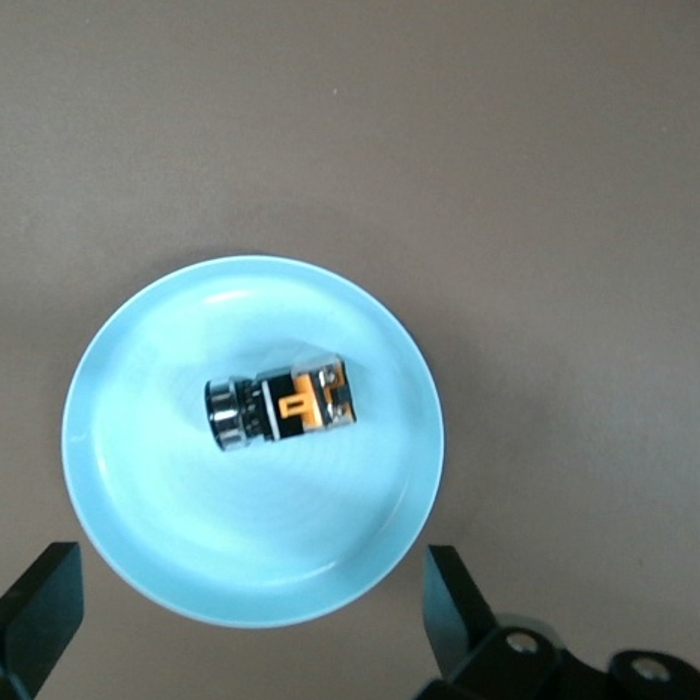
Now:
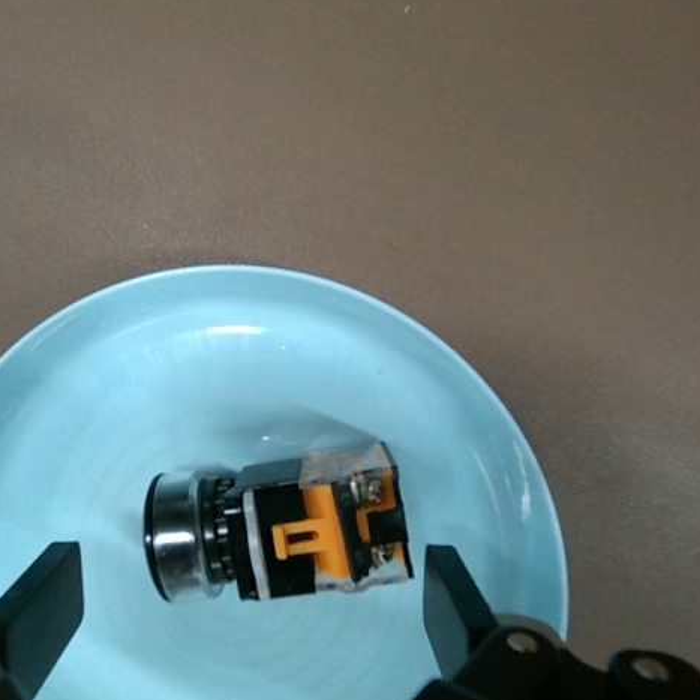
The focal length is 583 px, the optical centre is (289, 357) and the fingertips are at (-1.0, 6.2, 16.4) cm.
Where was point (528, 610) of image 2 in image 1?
[422, 441]
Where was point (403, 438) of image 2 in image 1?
[348, 351]
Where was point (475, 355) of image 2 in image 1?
[388, 300]
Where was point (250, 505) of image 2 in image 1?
[266, 387]
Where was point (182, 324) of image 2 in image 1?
[212, 292]
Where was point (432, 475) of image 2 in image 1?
[366, 371]
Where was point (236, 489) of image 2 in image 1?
[256, 382]
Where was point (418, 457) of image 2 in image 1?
[357, 362]
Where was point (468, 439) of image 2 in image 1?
[384, 348]
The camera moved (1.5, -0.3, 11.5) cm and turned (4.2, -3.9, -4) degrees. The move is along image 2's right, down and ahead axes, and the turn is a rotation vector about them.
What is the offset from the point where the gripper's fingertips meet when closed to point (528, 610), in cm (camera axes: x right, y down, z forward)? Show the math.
Match in image 1: (422, 441)
Lens distortion: small
Corrected for the turn = (422, 441) rotated by (-4.2, 3.9, 4) degrees = (459, 498)
Disparity in y = 498 - 610 = -112 px
Pixels from centre = 498 - 357 = 141 px
Depth = (focal length × move down - pixels from centre × move ahead) / disparity = (583 × (-0.3) - 141 × 11.5) / (-112) = (-174.9 - 1621.5) / (-112) = -1796.4 / (-112) = 16.0 cm
Right of the camera = (x - centre x) × depth / focal length = (528 - 289) × 16.0 / 583 = 6.6 cm
Down from the camera = (y - centre y) × depth / focal length = (610 - 357) × 16.0 / 583 = 6.9 cm
Offset = (right, down, depth) - fingertips = (6.6, 6.9, 16.0) - (-1.0, 6.2, 16.4) = (7.6, 0.7, -0.4) cm
If I closed now, would that point be between the fingertips? no
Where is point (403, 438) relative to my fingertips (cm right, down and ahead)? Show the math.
Match in image 1: (348, 351)
Lens distortion: small
Corrected for the turn = (348, 351) rotated by (-4.2, 3.9, 4) degrees = (387, 399)
Disparity in y = 399 - 438 = -39 px
Pixels from centre = 399 - 357 = 42 px
Depth = (focal length × move down - pixels from centre × move ahead) / disparity = (583 × (-0.3) - 42 × 11.5) / (-39) = (-174.9 - 483) / (-39) = -657.9 / (-39) = 16.9 cm
Right of the camera = (x - centre x) × depth / focal length = (403 - 289) × 16.9 / 583 = 3.3 cm
Down from the camera = (y - centre y) × depth / focal length = (438 - 357) × 16.9 / 583 = 2.3 cm
Offset = (right, down, depth) - fingertips = (3.3, 2.3, 16.9) - (-1.0, 6.2, 16.4) = (4.3, -3.9, 0.5) cm
If I closed now, would that point be between the fingertips? no
